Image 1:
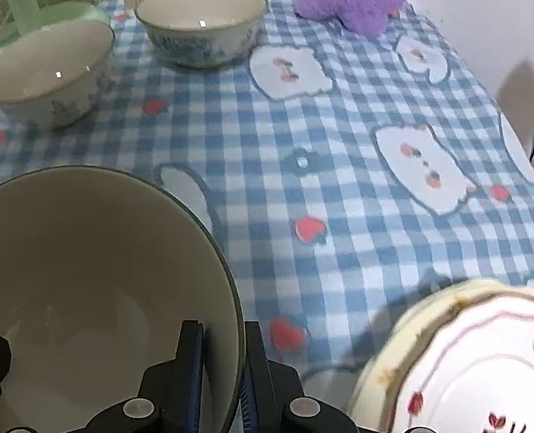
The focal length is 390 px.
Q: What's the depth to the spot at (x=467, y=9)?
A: 52.1 cm.
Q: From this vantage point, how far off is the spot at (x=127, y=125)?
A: 31.6 cm.
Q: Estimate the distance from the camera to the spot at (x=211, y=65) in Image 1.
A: 34.6 cm.
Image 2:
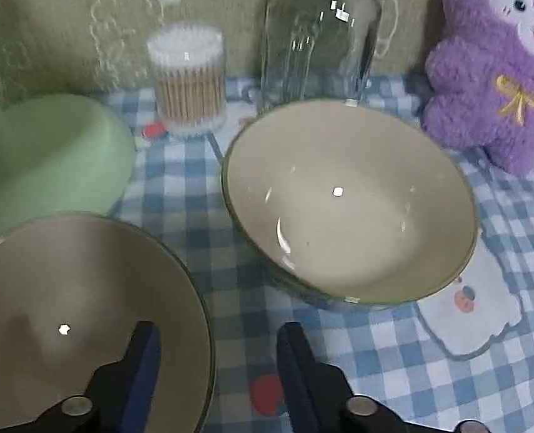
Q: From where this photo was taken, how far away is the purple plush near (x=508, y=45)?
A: 22.6 cm.
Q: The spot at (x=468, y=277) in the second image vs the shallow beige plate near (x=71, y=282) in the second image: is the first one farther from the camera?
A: Yes.
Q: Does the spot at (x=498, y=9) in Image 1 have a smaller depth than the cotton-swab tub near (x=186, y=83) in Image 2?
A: No.
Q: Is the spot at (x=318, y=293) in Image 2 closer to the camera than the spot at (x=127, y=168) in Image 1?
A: Yes.
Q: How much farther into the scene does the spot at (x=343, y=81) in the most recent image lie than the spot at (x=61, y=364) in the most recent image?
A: 9.3 cm.
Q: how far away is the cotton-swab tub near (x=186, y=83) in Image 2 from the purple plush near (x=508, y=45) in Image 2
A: 24.1 cm.
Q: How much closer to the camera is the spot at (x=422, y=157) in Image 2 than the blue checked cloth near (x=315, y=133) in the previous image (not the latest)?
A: 12.1 cm.
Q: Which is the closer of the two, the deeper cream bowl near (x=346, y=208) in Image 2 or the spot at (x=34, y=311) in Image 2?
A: The spot at (x=34, y=311) in Image 2.
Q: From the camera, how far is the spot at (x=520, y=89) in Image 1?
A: 66.3 cm.
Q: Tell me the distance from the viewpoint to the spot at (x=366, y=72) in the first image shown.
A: 38.4 cm.
